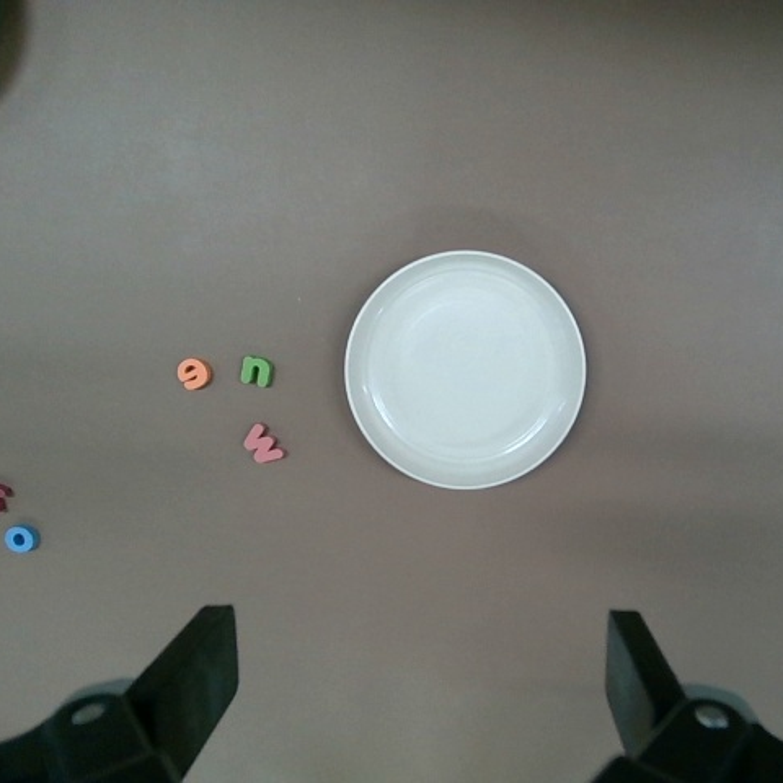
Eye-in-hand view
In the end effector frame, what up/down move lines me up with the beige plate near <465, 371>?
A. 35 mm up
B. 35 mm down
-> A
How far forward of the tool tip is the beige plate near <465, 371>, along the tool axis?
A. 381 mm
B. 255 mm
C. 114 mm
D. 170 mm
-> A
My fingers vs the beige plate near <465, 371>: how far apart, left to right? No need to be exact.
-> 12 mm right.
